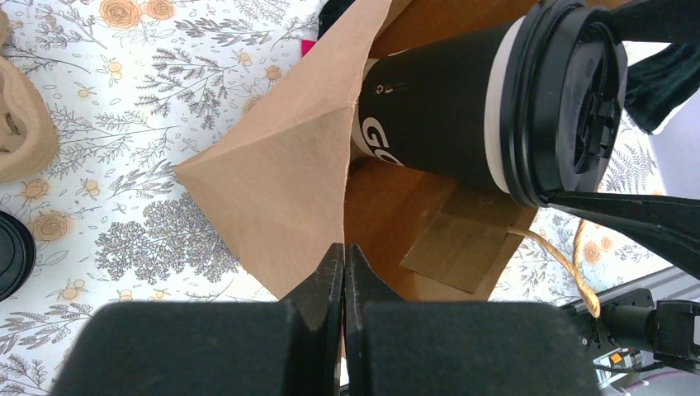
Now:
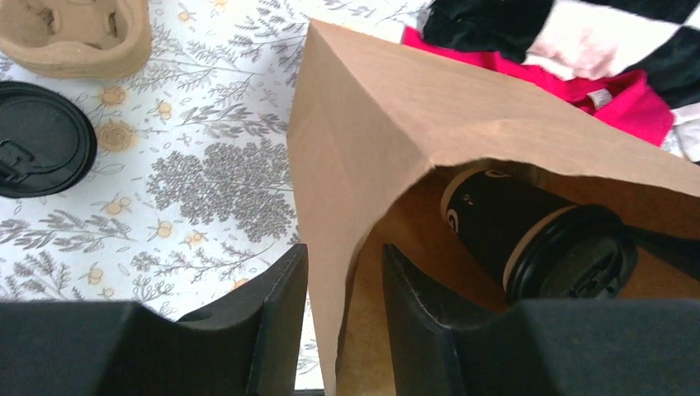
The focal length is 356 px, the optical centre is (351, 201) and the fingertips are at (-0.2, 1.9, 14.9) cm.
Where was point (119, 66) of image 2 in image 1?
[29, 164]
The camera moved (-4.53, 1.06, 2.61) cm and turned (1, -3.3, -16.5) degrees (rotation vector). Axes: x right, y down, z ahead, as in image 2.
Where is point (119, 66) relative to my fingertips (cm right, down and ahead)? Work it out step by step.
In image 1: (29, 164)
Lens distortion: small
Corrected for the turn = (29, 164) rotated by (-1, 3.3, 16.5) degrees = (87, 89)
Disparity in x = 87 − 119 = -32 px
Pixels from centre = 87 − 351 = -264 px
Depth = (focal length × move right − pixels from centre × move ahead) / disparity = (356 × (-4.53) − (-264) × 2.61) / (-32) = (-1612.68 − (-689.04)) / (-32) = -923.64 / (-32) = 28.9 cm
Right of the camera ≈ -19.2 cm
Down from the camera ≈ -11.1 cm
Offset = (right, down, depth) − fingertips = (-19.2, -11.1, 28.9) − (-0.2, 1.9, 14.9) = (-19.0, -13.0, 14.0) cm
Between the fingers? no
